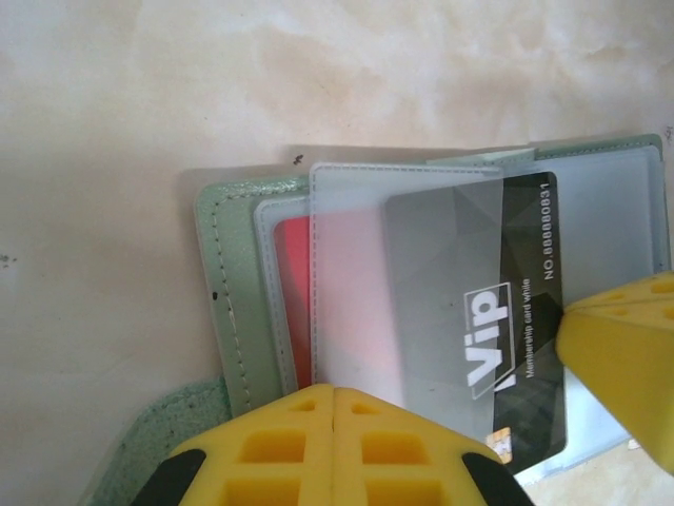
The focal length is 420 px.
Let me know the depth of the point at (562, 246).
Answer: About 120 mm.
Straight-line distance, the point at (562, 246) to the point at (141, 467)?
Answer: About 122 mm.
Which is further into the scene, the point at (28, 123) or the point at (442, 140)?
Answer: The point at (442, 140).
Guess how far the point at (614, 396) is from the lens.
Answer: About 102 mm.
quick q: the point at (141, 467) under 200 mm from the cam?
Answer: Yes.
